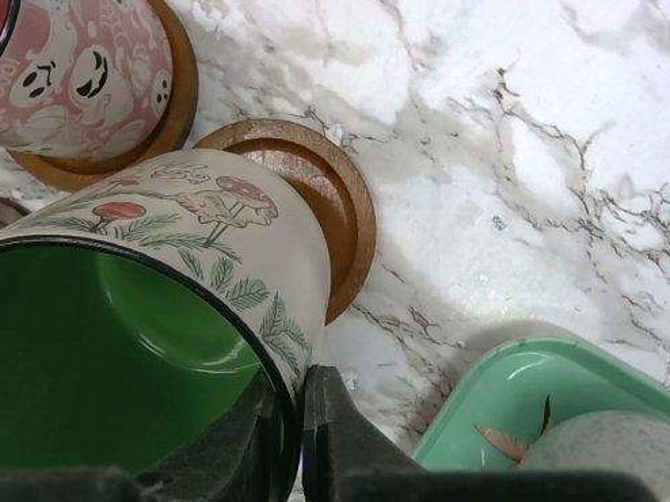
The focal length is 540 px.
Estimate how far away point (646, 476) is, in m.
0.193
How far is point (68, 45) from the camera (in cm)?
16.9
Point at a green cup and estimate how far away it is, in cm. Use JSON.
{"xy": [91, 335], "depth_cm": 19.4}
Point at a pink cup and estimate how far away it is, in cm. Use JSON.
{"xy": [40, 67], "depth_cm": 16.2}
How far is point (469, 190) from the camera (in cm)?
26.0
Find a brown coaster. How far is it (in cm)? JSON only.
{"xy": [296, 152], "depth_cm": 25.5}
